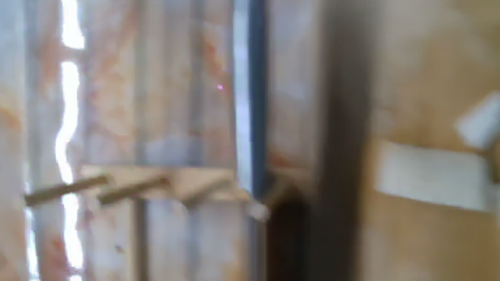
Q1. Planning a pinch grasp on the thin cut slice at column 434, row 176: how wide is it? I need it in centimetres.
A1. 3.3 centimetres

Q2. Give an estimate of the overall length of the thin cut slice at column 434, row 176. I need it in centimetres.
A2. 6.5 centimetres

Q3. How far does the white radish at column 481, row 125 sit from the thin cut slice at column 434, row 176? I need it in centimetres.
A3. 4.2 centimetres

